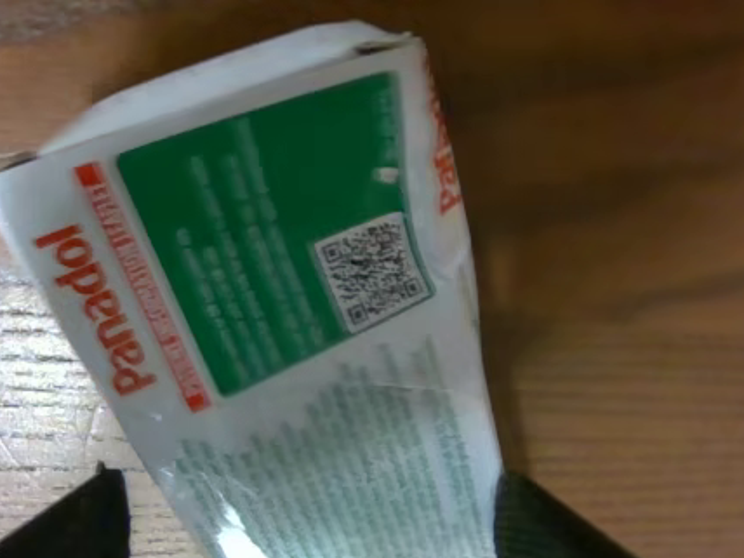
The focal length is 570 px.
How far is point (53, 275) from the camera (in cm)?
6.6
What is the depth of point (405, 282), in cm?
7.6
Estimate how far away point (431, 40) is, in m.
0.087
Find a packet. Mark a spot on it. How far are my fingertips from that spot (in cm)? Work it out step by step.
Where the fingertips would meet: at (308, 517), depth: about 9.5 cm
Packet: at (232, 219), depth: about 6.8 cm
Ahead = object depth - fingertip depth = 6.8 - 9.5 = -2.7 cm
Right of the fingertips: about -0.9 cm
Down from the fingertips: about -4.6 cm
Total distance = sqrt(ahead^2 + right^2 + down^2) = sqrt((-2.7)^2 + (-0.9)^2 + (-4.6)^2) = 5.4 cm
